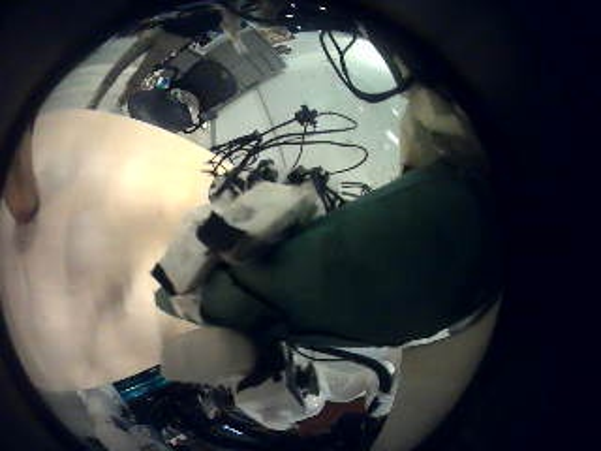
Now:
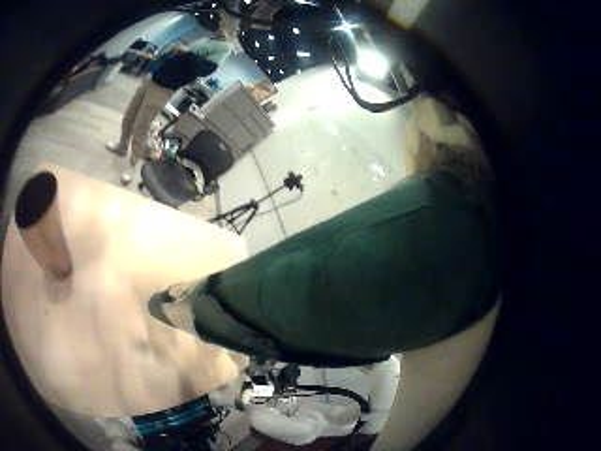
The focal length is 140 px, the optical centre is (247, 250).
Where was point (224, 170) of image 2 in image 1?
[224, 101]
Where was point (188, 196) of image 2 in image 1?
[179, 125]
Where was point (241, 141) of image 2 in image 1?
[246, 78]
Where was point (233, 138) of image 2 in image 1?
[237, 74]
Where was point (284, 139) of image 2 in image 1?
[296, 81]
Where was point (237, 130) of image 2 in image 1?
[243, 67]
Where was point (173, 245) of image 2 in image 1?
[156, 167]
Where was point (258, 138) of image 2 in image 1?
[266, 76]
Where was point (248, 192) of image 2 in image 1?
[250, 126]
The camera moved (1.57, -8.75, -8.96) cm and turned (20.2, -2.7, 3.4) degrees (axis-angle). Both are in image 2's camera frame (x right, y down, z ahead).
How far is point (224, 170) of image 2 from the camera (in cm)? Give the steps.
In image 1: (224, 101)
Lens distortion: too large to triangulate
Estimated depth ≈ 100.5 cm
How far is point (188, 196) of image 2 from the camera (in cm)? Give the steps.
In image 1: (179, 125)
Lens distortion: too large to triangulate
Estimated depth ≈ 103.4 cm
